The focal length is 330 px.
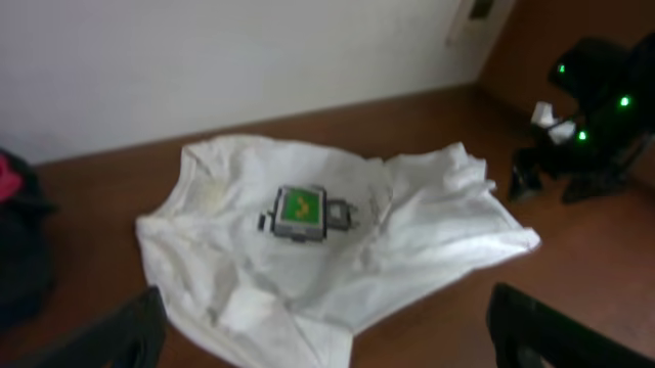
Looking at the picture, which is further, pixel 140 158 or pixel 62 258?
pixel 140 158

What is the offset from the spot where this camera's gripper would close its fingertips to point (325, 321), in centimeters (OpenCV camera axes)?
(-0.2, 12.8, 29.8)

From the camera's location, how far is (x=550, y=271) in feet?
1.670

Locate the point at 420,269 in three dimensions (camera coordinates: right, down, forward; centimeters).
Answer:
(13.0, 12.0, 47.2)

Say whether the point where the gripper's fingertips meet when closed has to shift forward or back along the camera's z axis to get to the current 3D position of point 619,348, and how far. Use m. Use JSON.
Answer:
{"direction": "back", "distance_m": 0.036}

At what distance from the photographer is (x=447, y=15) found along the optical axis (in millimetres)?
787

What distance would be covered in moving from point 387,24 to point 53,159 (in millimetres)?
659

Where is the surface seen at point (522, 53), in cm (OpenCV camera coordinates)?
(54.7, -37.2, 93.0)

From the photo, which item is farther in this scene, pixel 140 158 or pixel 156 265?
pixel 140 158

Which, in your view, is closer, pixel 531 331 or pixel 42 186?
pixel 531 331

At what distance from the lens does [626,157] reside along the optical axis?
0.403 metres

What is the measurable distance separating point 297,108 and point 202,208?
12.89 inches

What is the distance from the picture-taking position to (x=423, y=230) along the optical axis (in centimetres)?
52.8

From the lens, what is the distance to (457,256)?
501 millimetres

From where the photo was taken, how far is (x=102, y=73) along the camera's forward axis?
1.561ft

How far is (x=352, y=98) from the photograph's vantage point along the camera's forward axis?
0.790 m

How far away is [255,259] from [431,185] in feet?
1.138

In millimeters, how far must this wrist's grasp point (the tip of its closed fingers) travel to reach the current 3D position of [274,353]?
310

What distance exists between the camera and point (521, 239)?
54.5 cm

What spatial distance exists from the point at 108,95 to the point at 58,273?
26.5cm

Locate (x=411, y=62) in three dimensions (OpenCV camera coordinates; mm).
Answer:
(206, -303, 822)

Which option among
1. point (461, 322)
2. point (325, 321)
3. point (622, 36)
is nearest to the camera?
point (325, 321)

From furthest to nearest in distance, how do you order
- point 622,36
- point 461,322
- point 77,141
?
1. point 622,36
2. point 77,141
3. point 461,322

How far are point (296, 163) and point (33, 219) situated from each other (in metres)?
0.357

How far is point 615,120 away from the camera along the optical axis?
38.2 cm

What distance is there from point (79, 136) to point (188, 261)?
293 millimetres

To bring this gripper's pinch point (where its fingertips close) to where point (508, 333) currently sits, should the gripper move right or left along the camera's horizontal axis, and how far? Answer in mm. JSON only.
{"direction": "right", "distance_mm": 47}
